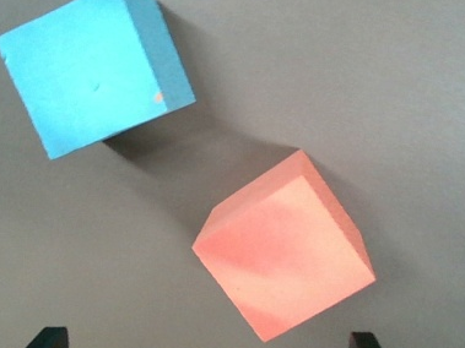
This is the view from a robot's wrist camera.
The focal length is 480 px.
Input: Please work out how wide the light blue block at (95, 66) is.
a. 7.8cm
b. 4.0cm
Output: a. 7.8cm
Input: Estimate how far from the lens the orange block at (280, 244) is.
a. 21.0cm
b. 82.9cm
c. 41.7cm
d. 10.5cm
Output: a. 21.0cm
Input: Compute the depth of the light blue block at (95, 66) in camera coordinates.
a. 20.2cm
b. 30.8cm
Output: a. 20.2cm
